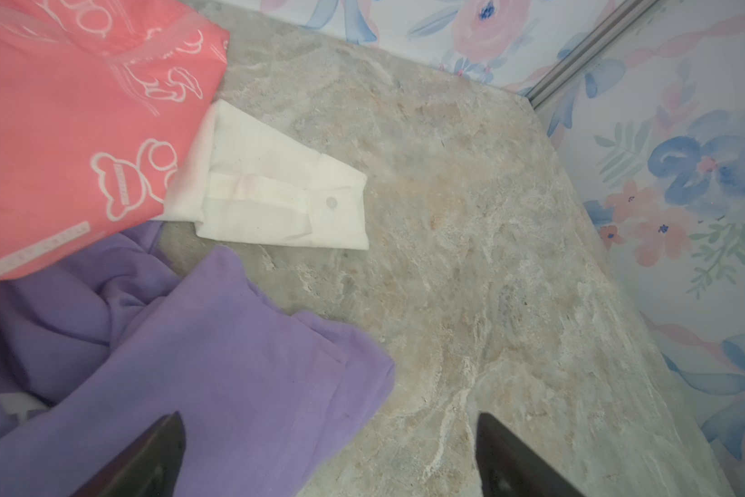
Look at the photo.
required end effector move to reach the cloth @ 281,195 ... 4 cm to the left; 1 cm up; 22 cm forward
